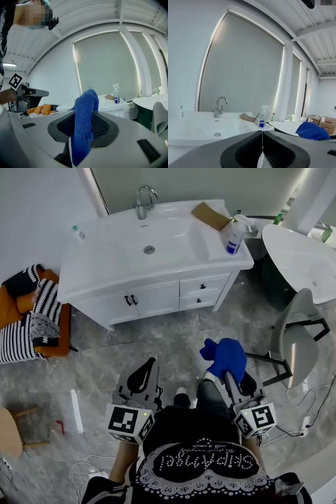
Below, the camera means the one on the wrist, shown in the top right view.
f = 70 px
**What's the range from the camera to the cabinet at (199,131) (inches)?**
17.0 in or so.

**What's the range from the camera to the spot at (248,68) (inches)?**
51.0 in or so.

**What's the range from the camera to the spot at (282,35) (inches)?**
63.8 in or so.

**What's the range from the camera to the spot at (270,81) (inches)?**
61.3 in or so.

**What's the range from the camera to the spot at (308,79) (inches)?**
104.8 in or so.

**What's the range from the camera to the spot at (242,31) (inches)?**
49.7 in or so.

